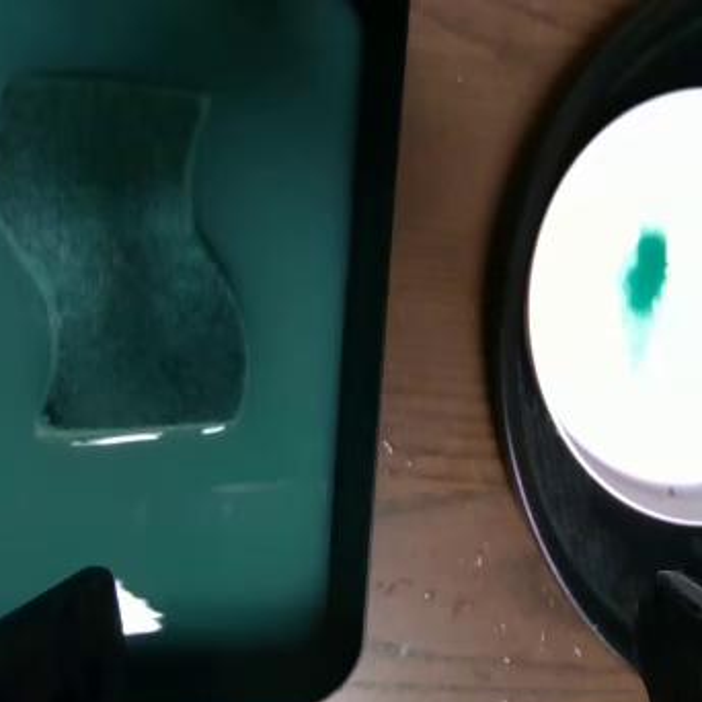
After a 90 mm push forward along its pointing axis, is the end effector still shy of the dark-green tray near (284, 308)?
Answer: Yep.
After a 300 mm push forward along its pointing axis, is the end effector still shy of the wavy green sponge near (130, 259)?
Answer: Nope.
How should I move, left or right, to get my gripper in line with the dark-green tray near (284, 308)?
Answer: left
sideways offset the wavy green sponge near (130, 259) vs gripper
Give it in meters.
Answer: left 0.088
